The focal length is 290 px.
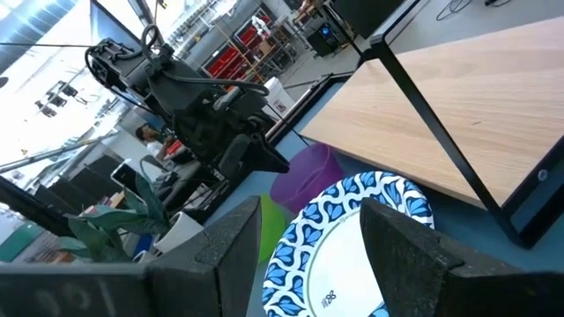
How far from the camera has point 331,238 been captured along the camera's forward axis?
0.338 meters

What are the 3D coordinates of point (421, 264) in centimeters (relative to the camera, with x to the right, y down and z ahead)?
(3.1, 2.4, 6.4)

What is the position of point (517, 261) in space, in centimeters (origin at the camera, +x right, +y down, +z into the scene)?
(16.6, 7.3, 20.0)

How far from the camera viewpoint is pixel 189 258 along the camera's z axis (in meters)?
0.061

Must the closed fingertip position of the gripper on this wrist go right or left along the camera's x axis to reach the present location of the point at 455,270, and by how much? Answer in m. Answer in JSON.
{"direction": "right", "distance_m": 0.023}

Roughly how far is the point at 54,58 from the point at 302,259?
15.279 feet

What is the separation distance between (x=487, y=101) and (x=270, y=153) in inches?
11.36

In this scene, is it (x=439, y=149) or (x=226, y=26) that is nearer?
(x=439, y=149)

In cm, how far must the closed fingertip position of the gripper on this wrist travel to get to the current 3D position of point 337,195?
23.6

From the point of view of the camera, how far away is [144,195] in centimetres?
62.2

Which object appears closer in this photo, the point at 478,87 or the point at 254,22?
the point at 478,87

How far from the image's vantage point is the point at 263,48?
4.392 metres

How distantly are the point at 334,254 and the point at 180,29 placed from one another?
15.460 ft

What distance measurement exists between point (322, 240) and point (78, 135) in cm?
446.1

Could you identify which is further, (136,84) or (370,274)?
(136,84)

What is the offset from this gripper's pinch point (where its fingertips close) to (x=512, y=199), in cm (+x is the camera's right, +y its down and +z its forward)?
(14.1, 0.8, 7.7)

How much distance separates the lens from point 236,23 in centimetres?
425.0

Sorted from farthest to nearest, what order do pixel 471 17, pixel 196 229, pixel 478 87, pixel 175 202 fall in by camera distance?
pixel 471 17
pixel 175 202
pixel 196 229
pixel 478 87

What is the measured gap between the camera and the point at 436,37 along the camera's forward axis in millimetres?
2513

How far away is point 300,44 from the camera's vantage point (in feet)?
14.558

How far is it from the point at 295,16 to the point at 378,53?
4641mm

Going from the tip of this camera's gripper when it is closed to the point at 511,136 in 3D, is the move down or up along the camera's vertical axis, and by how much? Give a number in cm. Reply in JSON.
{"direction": "up", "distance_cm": 3.6}

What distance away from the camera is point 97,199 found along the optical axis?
3530mm

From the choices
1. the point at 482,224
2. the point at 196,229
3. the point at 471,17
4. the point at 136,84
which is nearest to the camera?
the point at 482,224

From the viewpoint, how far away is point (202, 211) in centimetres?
76.8

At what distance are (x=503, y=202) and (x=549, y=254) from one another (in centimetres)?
5.0

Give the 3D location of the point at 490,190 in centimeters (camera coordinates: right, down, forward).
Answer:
(14.6, 2.2, 19.9)
